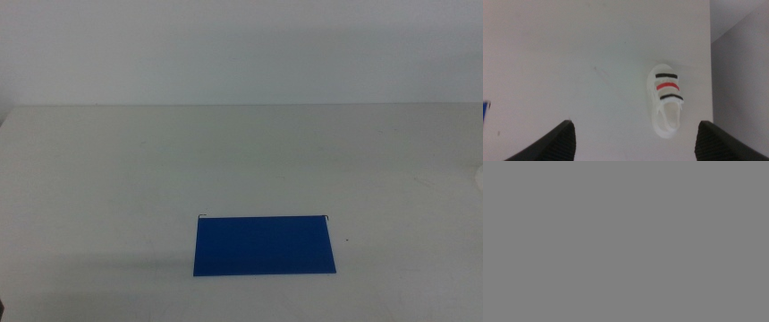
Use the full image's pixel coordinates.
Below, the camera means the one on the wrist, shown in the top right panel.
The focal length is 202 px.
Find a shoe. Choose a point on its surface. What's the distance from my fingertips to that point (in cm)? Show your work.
Where the fingertips would meet: pixel (637, 134), depth ≈ 11.9 cm
Shoe: pixel (666, 100), depth ≈ 36.9 cm
Forward = object depth - fingertip depth = 36.9 - 11.9 = 25.0 cm
Right of the fingertips ≈ 6.6 cm
Down from the fingertips ≈ 0.6 cm
Straight-line distance = sqrt(forward^2 + right^2 + down^2) = sqrt(25.0^2 + 6.6^2 + 0.6^2) = 25.9 cm
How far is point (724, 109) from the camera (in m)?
0.604
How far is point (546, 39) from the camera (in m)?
0.391
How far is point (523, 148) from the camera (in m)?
0.338
